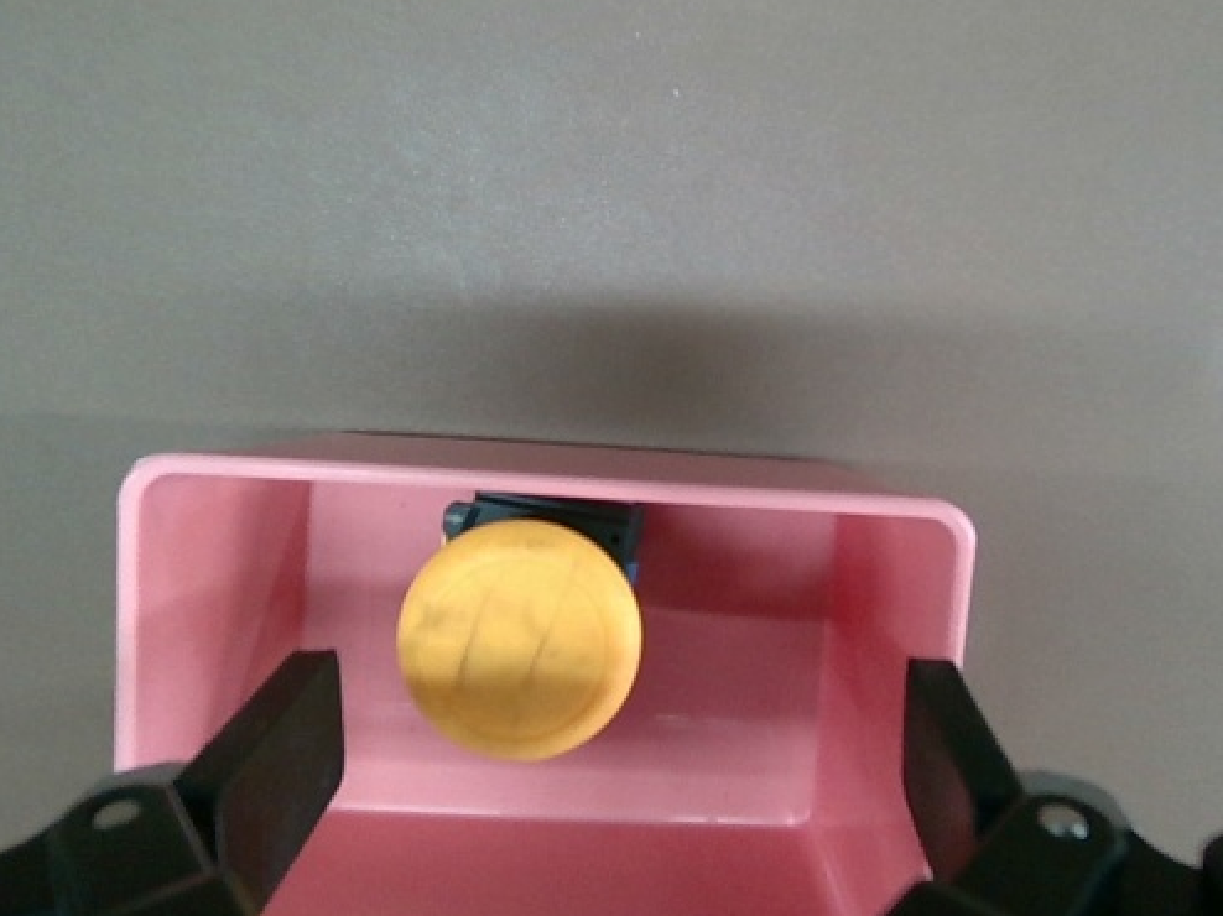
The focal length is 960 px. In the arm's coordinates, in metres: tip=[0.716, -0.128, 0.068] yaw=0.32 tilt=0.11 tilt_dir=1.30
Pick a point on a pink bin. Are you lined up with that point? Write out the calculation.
Pink bin: pixel (741, 788)
Spot straight below the gripper: (631, 681)
Error right in the image ≈ 0.026 m
Error up in the image ≈ -0.057 m
Image right, in the arm's axes = (cos(yaw), sin(yaw)) = (cos(0.32), sin(0.32)) = (0.949, 0.315)
Image up, in the arm's axes = (-sin(yaw), cos(yaw)) = (-0.315, 0.949)
Move = error right × image right + error up × image up = 0.026 × (0.949, 0.315) + (-0.057) × (-0.315, 0.949) = (0.043, -0.046) m
Target = tip + move = (0.716, -0.128) + (0.043, -0.046) = (0.759, -0.174) m
Distance to move = √(0.043² + (-0.046)²) = 0.063 m
Lined up (within 0.02 m)? 0.063 ≥ 0.02, so no
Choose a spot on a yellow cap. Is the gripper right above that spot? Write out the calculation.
Yellow cap: pixel (521, 632)
Spot straight below the gripper: (631, 681)
Error right in the image ≈ -0.018 m
Error up in the image ≈ 0.013 m
Image right, in the arm's axes = (cos(yaw), sin(yaw)) = (cos(0.32), sin(0.32)) = (0.949, 0.315)
Image up, in the arm's axes = (-sin(yaw), cos(yaw)) = (-0.315, 0.949)
Move = error right × image right + error up × image up = -0.018 × (0.949, 0.315) + 0.013 × (-0.315, 0.949) = (-0.021, 0.007) m
Target = tip + move = (0.716, -0.128) + (-0.021, 0.007) = (0.695, -0.121) m
Distance to move = √((-0.021)² + 0.007²) = 0.022 m
Lined up (within 0.02 m)? 0.022 ≥ 0.02, so no
